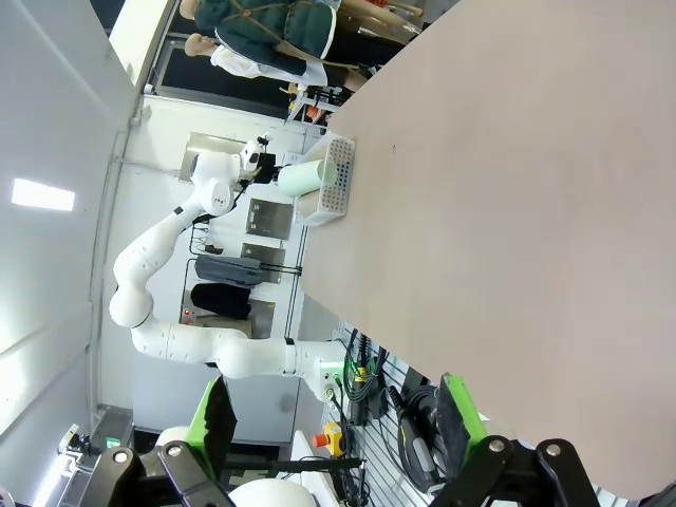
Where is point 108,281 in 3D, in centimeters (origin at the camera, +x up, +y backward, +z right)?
(-14.5, -370.4, -254.5)

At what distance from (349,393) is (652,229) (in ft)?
2.89

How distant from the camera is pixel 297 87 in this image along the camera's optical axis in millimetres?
3082

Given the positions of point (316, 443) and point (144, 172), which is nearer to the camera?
point (316, 443)

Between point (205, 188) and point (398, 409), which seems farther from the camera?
point (205, 188)

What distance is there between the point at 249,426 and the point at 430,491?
13.339 feet

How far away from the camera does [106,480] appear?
74 mm

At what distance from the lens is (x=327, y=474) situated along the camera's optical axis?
1.06m

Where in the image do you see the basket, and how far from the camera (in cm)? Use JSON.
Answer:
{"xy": [335, 191], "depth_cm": 87.9}

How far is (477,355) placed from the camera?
0.40 metres

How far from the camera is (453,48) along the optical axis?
521 mm

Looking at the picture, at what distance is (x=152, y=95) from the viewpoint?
145.84 inches

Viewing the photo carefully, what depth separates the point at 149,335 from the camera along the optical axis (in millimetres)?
948

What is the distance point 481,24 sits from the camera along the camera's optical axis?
0.45m

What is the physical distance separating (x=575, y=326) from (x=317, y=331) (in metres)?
3.54

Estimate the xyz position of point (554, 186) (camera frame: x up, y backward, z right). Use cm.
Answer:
(7.9, -32.4, 20.6)

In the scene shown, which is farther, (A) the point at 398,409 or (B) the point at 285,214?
(B) the point at 285,214

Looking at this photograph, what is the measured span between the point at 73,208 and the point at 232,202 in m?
2.59
